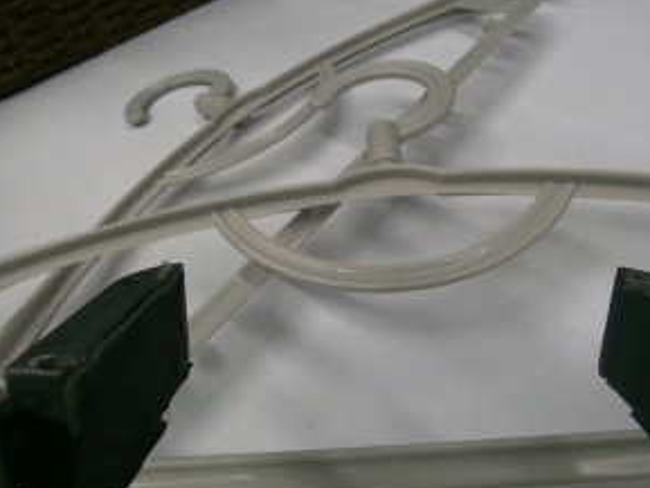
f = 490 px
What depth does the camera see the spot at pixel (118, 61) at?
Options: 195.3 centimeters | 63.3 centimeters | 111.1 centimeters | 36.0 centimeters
36.0 centimeters
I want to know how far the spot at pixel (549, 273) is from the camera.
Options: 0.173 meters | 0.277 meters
0.173 meters
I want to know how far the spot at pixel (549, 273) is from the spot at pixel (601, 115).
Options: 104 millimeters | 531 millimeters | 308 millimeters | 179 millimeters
104 millimeters
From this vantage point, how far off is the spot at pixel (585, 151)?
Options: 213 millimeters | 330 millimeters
213 millimeters
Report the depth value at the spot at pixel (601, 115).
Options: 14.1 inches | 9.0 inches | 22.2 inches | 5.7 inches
9.0 inches
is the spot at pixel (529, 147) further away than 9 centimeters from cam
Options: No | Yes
Yes
